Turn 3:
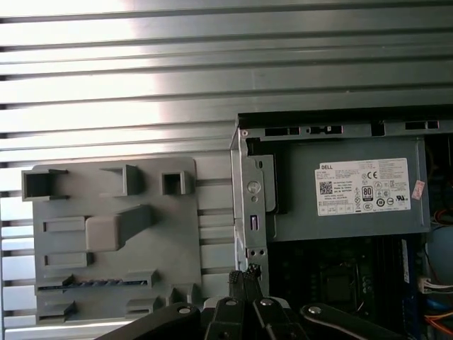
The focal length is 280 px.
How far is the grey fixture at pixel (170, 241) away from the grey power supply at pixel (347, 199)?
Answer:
approx. 23.5 cm
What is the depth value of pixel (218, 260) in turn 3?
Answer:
approx. 37.8 cm
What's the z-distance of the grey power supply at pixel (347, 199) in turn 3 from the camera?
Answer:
approx. 22.6 cm
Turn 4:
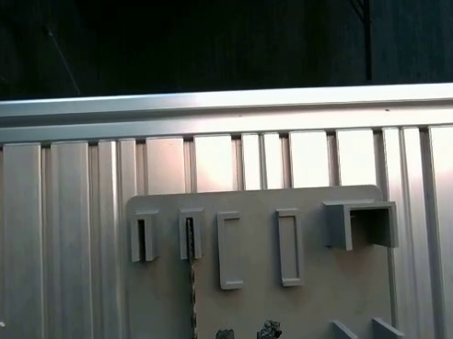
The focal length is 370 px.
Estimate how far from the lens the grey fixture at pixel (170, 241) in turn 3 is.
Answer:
approx. 37.2 cm
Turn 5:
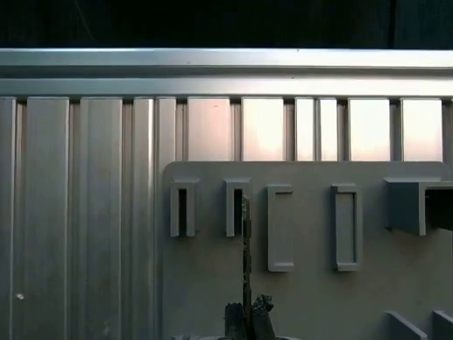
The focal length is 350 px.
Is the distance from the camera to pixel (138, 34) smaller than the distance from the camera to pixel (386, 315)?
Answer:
no
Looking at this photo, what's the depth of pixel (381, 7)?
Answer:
approx. 108.1 cm
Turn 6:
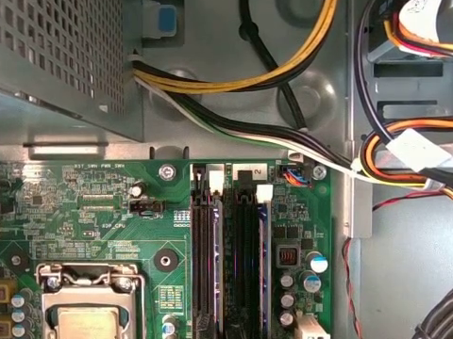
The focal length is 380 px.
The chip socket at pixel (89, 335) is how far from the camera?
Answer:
approx. 17.3 cm
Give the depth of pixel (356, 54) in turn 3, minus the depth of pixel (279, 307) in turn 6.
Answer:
21.6 cm
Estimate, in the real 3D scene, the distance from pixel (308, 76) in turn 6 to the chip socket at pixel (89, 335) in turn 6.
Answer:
approx. 16.8 cm
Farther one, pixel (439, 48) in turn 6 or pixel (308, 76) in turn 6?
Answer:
pixel (308, 76) in turn 6
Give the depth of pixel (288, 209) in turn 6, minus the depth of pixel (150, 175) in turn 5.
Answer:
-6.9 cm
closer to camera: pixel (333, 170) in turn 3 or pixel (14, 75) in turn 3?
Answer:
pixel (333, 170) in turn 3
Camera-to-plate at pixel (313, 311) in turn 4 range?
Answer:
approx. 28.5 cm
